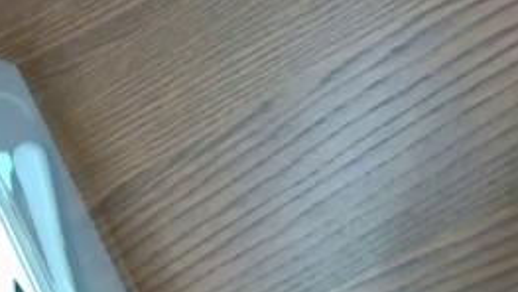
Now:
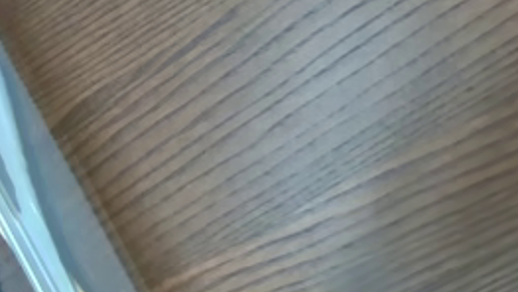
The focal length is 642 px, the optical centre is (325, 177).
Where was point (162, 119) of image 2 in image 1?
[196, 204]
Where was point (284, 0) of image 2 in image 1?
[316, 95]
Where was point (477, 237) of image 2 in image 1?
out of view
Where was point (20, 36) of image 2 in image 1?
[66, 122]
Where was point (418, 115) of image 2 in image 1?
[443, 206]
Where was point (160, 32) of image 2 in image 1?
[198, 122]
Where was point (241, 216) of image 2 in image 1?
out of view
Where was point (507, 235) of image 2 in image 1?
out of view
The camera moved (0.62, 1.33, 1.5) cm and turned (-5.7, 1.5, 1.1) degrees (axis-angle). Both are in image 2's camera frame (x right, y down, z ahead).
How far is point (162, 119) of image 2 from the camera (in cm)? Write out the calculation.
Match in image 1: (196, 204)
Lens distortion: small
Corrected for the turn = (196, 204) rotated by (5.7, -1.5, -1.1) degrees = (178, 143)
Parallax in y = 143 - 119 = 24 px
Pixels from centre = 143 - 177 = -34 px
Depth = (focal length * move down - pixels from centre * move ahead) / parallax = (642 * 1.33 - (-34) * 1.5) / 24 = (853.86 - (-51)) / 24 = 904.86 / 24 = 37.7 cm
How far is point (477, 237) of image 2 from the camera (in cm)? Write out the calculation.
Match in image 1: out of view, so can't triangulate
Depth ≈ 36.1 cm
